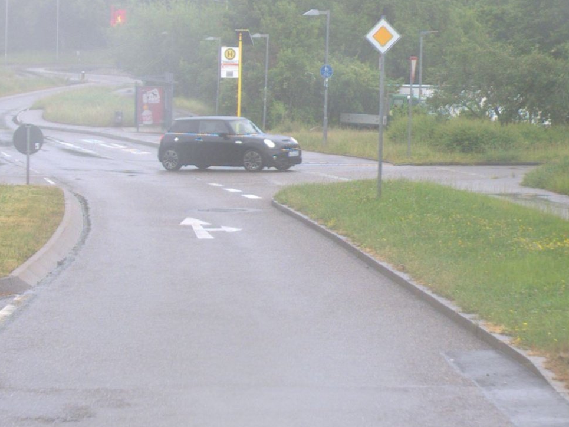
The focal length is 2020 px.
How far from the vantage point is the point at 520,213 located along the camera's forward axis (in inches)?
1070

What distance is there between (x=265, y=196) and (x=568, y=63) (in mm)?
22528

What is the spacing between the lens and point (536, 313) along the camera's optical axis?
15.5 m

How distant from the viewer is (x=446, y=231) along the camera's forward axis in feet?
82.8

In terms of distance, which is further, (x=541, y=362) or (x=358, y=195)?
(x=358, y=195)

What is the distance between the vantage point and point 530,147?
57.2 metres

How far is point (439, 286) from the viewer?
18.9m

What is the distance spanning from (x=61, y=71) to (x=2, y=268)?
2321mm

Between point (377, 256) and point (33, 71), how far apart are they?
578 centimetres

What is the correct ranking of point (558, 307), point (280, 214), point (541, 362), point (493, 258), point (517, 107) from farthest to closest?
point (517, 107) → point (280, 214) → point (493, 258) → point (558, 307) → point (541, 362)

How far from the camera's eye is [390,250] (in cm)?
2375

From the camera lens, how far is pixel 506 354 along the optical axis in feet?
46.7

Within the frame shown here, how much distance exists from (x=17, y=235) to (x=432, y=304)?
8.77 metres

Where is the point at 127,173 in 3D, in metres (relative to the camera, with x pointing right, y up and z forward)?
(-1.54, 0.39, 19.81)

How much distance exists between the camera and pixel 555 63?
2349 inches

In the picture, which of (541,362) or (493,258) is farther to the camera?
(493,258)

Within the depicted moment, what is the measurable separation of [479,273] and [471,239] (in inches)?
181

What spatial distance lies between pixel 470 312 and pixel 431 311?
1.09m

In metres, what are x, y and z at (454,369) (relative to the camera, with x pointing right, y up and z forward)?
(1.13, -1.03, 13.44)

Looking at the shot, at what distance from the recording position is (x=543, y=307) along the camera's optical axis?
15.8 m

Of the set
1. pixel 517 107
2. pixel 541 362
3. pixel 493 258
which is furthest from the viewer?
pixel 517 107

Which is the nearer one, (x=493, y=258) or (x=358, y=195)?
(x=493, y=258)

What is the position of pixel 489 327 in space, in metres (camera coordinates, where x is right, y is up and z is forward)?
(1.54, -0.86, 15.23)
